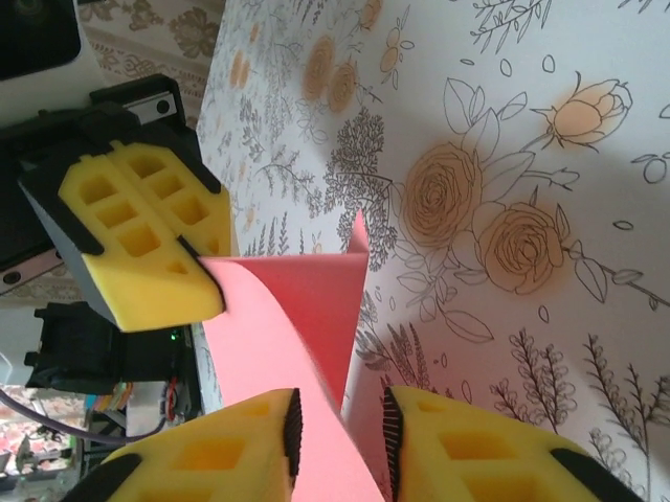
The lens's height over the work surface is eleven centimetres.
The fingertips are five centimetres off the work surface.
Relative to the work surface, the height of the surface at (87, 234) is eleven centimetres.
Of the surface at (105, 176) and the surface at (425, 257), the surface at (425, 257) is lower.
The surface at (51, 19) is thirteen centimetres above the work surface.
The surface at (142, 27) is nine centimetres above the work surface.
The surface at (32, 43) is thirteen centimetres above the work surface.
